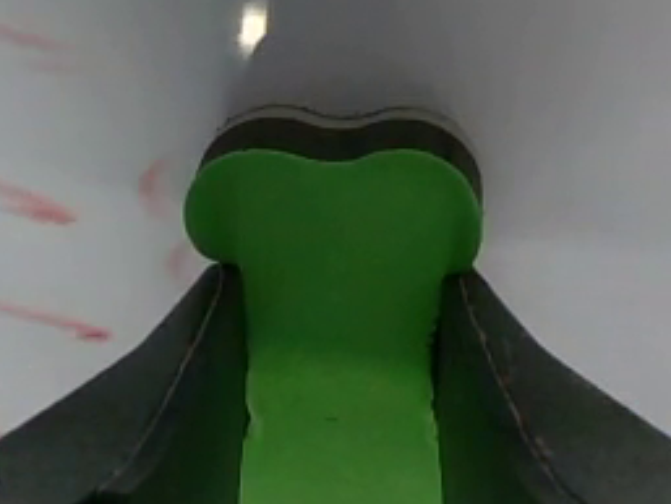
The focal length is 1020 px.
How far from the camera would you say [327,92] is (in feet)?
0.50

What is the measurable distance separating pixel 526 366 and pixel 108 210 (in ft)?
0.29

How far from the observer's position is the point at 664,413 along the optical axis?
18.0cm

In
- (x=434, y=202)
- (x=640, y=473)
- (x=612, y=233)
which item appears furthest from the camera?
(x=612, y=233)

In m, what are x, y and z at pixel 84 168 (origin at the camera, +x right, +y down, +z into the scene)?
(-0.041, -0.014, 0.164)

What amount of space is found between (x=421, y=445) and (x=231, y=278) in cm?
4.2

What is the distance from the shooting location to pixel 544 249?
0.537 ft

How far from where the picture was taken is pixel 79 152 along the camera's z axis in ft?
0.53

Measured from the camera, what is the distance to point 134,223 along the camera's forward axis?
0.554 feet

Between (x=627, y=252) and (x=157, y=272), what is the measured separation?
78 millimetres

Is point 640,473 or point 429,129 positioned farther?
point 429,129

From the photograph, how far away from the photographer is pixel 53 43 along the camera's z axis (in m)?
0.15

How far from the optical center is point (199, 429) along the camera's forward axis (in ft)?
0.31

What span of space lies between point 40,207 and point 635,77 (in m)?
0.10

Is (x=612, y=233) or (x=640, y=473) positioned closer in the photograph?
(x=640, y=473)

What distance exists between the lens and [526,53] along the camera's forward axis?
0.14 metres

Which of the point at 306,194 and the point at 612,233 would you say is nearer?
the point at 306,194

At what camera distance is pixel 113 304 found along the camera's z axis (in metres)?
0.18

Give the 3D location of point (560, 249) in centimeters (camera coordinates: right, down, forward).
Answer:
(3.6, -0.1, 16.3)

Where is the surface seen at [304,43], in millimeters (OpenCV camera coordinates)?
(-5, -31, 149)

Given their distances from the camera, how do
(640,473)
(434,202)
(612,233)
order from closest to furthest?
(640,473), (434,202), (612,233)

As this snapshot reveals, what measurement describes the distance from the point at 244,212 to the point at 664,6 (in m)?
0.07

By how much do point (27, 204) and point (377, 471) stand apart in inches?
2.83
